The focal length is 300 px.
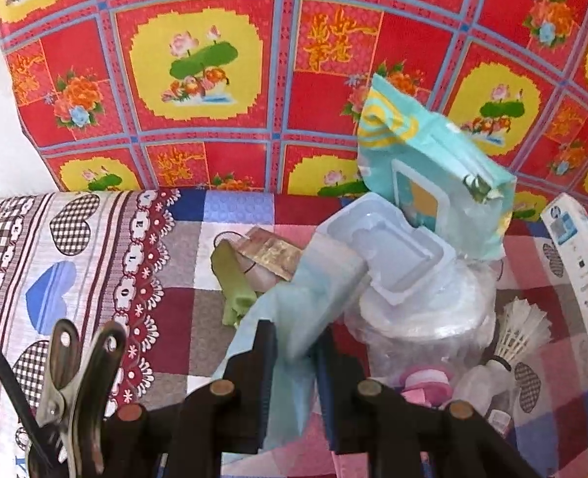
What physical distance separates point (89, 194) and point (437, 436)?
1.350 feet

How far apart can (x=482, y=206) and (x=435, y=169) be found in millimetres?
42

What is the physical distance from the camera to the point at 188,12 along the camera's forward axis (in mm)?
176

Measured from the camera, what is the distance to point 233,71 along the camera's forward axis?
0.23 metres

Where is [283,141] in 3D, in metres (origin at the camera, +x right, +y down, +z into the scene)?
(-0.010, -0.099, 0.296)

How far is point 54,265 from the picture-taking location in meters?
0.26

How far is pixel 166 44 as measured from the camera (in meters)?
0.20

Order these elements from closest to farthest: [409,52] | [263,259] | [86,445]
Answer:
[86,445]
[409,52]
[263,259]

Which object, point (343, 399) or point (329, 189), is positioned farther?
point (329, 189)

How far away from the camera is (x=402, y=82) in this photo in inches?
9.33

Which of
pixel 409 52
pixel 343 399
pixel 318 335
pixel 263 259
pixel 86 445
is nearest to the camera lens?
pixel 86 445

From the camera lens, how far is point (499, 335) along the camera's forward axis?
24.4 centimetres

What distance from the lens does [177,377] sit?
0.22m

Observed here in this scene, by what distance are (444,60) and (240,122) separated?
202 millimetres

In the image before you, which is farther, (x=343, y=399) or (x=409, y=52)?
(x=409, y=52)

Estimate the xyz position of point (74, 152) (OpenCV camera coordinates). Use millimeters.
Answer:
(-256, -104, 275)

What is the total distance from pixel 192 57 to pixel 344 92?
13.7cm

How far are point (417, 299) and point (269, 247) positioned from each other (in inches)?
5.82

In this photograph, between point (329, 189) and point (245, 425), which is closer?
point (245, 425)

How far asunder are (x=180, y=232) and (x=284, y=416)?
24.4 cm

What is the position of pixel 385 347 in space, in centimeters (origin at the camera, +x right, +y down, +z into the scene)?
(7.6, 8.9, 22.9)

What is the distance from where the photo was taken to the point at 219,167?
322 millimetres

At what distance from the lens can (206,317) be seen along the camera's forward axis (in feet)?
0.82
